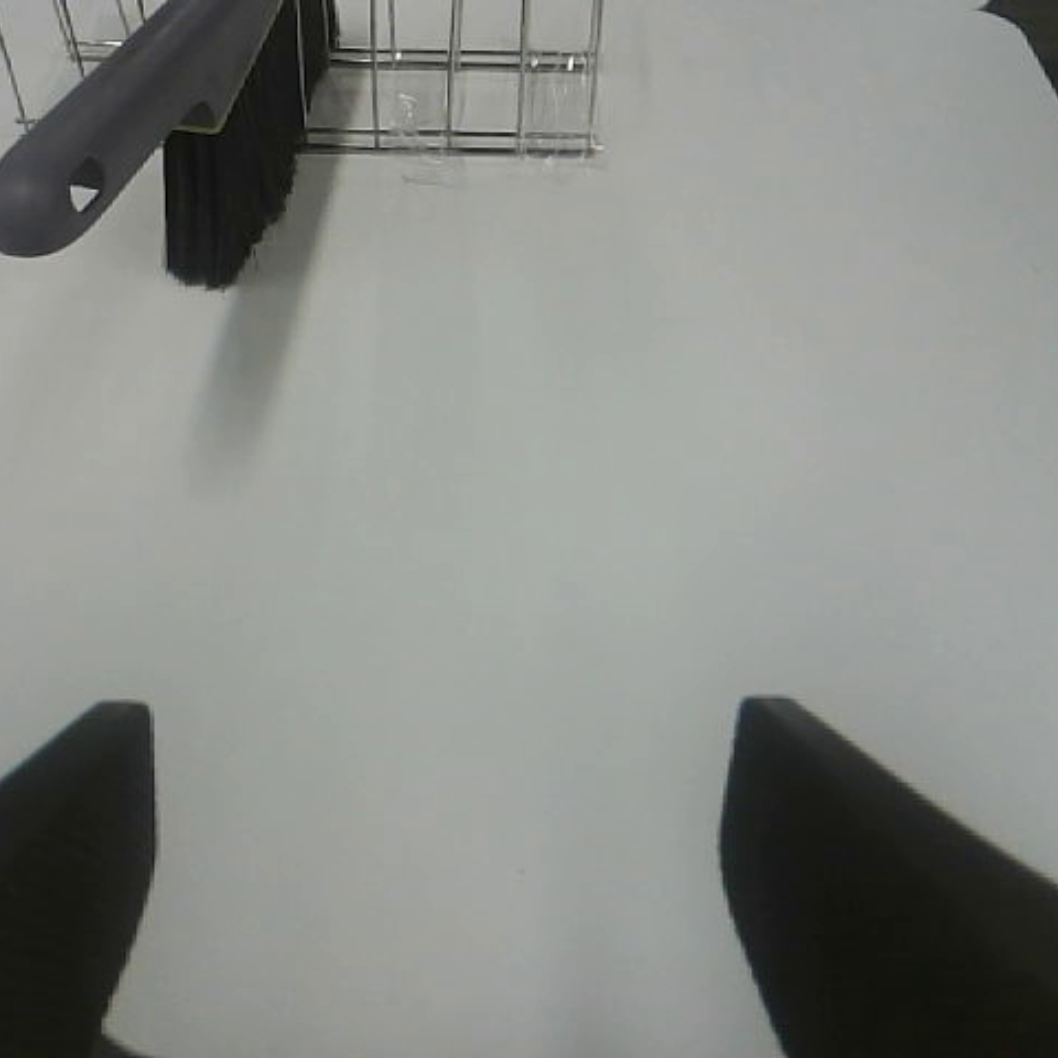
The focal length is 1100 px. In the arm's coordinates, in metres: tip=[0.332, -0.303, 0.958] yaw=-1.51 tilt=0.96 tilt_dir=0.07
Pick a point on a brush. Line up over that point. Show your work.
Brush: at (131, 122)
Spot straight below the gripper: below the picture
Gap right in the picture ~ -0.095 m
Gap up in the picture ~ 0.258 m
Picture right, in the arm's axes = (cos(yaw), sin(yaw)) = (cos(-1.51), sin(-1.51)) = (0.061, -0.998)
Picture up, in the arm's axes = (-sin(yaw), cos(yaw)) = (0.998, 0.061)
Move = gap right * picture right + gap up * picture up = -0.095 * (0.061, -0.998) + 0.258 * (0.998, 0.061) = (0.252, 0.111) m
Target = tip + move = (0.332, -0.303) + (0.252, 0.111) = (0.584, -0.192) m
Length of the move = sqrt(0.252**2 + 0.111**2) = 0.275 m
Lined up before the move (within 0.02 m)? 0.275 >= 0.02, so no
